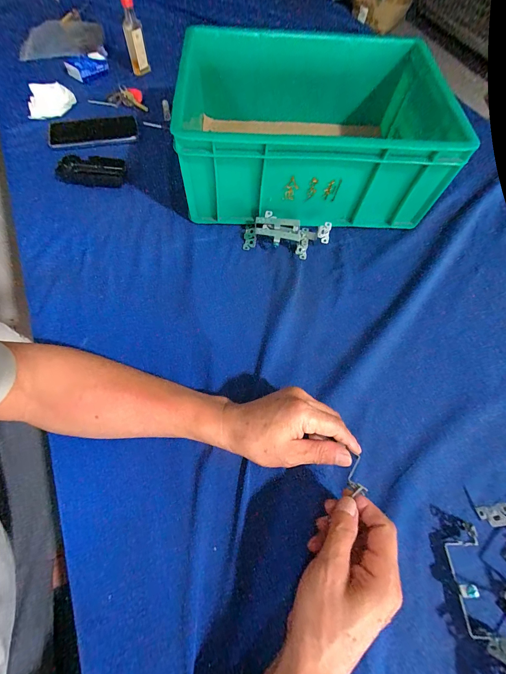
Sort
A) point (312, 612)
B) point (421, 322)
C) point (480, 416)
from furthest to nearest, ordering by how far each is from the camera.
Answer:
point (421, 322)
point (480, 416)
point (312, 612)

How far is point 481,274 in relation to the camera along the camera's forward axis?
46.4 centimetres

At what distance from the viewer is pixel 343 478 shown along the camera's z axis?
12.88 inches

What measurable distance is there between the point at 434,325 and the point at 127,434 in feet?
1.406

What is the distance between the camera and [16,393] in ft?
0.922

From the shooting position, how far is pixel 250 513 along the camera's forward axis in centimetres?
31.6

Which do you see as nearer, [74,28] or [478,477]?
[478,477]

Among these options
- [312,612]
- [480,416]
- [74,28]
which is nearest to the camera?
[312,612]

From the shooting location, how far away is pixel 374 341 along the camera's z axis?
40.3 cm

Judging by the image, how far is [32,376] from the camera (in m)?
0.284

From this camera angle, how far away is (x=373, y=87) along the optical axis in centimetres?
54.3

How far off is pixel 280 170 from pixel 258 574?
0.481m

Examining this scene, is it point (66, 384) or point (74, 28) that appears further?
point (74, 28)

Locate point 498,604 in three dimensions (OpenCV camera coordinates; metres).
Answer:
(0.240, 0.262, 0.289)

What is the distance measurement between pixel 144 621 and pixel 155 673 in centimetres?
4.2

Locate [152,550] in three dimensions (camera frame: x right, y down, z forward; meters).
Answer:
(-0.115, 0.245, 0.333)

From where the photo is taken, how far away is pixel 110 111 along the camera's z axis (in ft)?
1.947

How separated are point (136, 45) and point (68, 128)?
24.2 centimetres

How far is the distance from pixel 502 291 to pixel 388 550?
0.421 metres

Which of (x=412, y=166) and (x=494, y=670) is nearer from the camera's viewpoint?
(x=494, y=670)

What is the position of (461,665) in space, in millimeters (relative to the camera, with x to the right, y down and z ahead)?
(191, 301, 271)

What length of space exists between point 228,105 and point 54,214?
38.3 centimetres

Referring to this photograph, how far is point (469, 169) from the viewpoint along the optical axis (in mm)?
569
